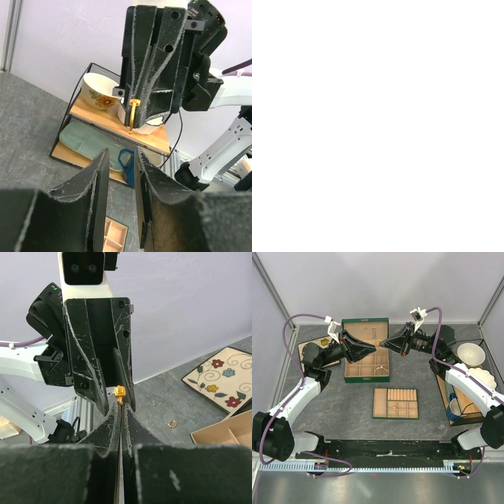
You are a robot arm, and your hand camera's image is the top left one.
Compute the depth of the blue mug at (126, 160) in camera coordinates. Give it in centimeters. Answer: About 60.5 cm
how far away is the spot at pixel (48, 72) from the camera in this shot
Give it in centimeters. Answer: About 83.2 cm
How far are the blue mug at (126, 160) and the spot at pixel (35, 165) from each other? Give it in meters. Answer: About 0.248 m
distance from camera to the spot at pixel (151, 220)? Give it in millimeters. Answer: About 71 mm
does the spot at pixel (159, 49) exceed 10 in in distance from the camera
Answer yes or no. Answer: No
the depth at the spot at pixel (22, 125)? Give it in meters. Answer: About 0.622 m
